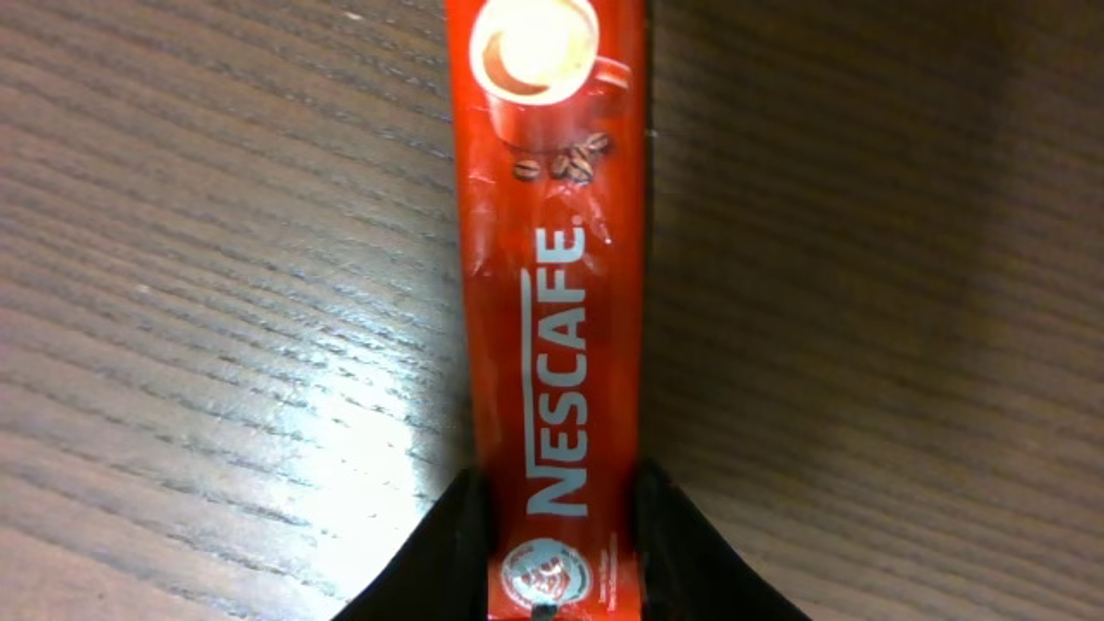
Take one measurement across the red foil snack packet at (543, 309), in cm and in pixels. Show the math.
True size ≈ 2.7 cm
Edge pixels: (466, 309), (640, 309)
Apparent size = 640 − 466 = 174 px
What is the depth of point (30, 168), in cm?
9.3
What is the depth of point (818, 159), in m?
0.10
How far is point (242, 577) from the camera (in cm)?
10.6
